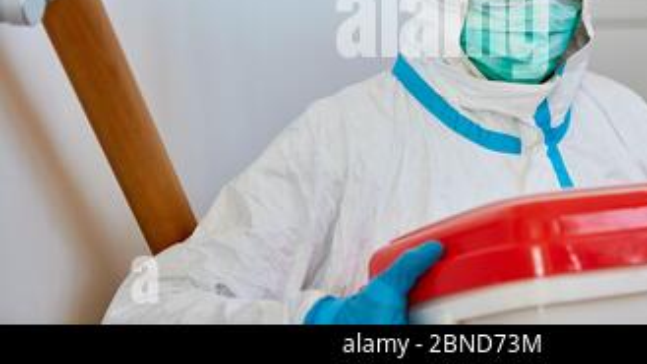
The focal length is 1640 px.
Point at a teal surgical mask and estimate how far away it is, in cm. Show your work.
Position in the image: (520, 34)
Opposite edges: (461, 46), (579, 20)
Span in the image = √((579 − 461)² + (46 − 20)²) = 121 px
Actual span ≈ 12.6 cm
Distance from the camera = focal length × actual span / span in the image = 1640 × 12.6 / 121 = 170.8 cm
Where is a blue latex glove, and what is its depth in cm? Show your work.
Position in the image: (380, 294)
Opposite edges: (305, 323), (441, 254)
Span in the image = √((441 − 305)² + (323 − 254)²) = 153 px
Actual span ≈ 12.7 cm
Distance from the camera = focal length × actual span / span in the image = 1640 × 12.7 / 153 = 136.1 cm
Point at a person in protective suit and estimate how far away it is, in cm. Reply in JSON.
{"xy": [431, 107], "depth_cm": 174.8}
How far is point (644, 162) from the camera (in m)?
1.813
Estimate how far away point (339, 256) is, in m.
1.672
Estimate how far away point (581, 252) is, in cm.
130.0
